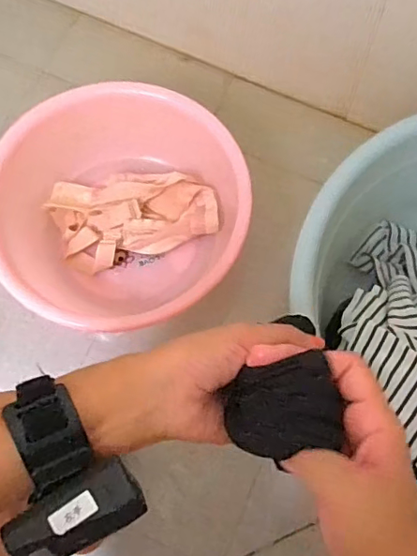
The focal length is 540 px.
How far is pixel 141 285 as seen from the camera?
846 millimetres

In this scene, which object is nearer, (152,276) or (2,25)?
(152,276)

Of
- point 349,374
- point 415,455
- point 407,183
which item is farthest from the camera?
point 407,183

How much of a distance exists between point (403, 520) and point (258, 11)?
0.792 meters

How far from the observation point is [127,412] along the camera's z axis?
316 millimetres

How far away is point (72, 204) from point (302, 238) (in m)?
0.391

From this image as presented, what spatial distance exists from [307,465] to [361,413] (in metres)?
0.042

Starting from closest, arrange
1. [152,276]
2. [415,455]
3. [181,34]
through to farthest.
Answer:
[415,455] → [152,276] → [181,34]

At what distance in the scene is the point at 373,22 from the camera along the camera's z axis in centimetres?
75.7

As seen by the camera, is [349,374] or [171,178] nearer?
[349,374]

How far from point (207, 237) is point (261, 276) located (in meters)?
0.155

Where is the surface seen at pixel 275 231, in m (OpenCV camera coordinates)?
(0.118, -0.081, 0.945)

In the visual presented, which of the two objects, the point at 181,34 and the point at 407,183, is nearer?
the point at 407,183

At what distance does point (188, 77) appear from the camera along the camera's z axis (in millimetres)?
945

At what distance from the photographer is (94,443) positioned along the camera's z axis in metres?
0.308

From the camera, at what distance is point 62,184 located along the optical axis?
2.868 feet

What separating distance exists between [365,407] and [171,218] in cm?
60.1

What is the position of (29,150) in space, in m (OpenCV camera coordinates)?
(-0.255, -0.181, 0.803)

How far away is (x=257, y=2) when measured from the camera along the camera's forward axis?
84.1 centimetres

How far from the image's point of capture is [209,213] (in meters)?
0.843

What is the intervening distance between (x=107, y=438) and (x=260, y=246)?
2.231 feet

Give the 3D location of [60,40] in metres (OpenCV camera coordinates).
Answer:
(-0.257, -0.412, 0.991)

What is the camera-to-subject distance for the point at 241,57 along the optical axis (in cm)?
90.6
